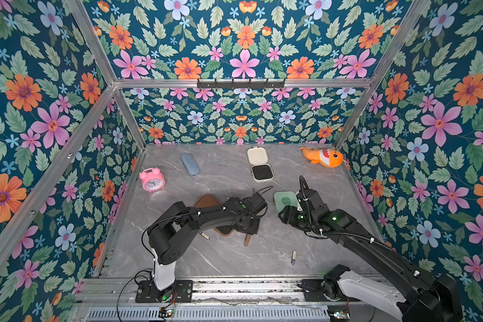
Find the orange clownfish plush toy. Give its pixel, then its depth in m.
(327, 157), 1.055 m
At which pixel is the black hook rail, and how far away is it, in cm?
(216, 85), 93.8 cm
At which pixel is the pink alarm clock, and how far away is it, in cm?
(152, 180), 98.5 cm
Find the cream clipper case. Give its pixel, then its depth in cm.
(262, 171), 109.8 cm
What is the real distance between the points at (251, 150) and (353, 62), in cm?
61.9
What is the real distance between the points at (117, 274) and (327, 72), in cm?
122.5
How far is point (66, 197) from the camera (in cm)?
71.5
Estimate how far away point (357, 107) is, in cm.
104.6
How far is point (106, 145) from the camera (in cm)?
94.3
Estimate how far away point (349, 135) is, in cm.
116.6
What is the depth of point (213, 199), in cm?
98.0
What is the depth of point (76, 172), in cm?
75.9
